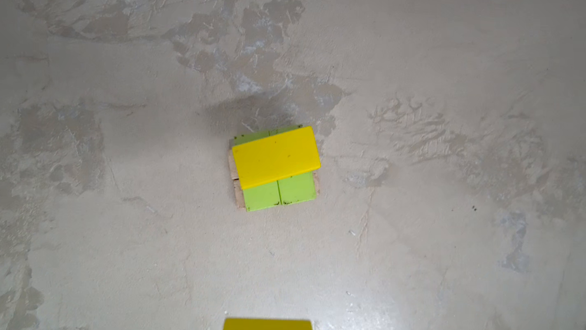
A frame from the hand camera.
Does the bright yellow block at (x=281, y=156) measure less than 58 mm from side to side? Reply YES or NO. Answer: YES
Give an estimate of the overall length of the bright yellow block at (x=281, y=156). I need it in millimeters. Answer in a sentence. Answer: End to end, the bright yellow block at (x=281, y=156) spans about 59 mm.
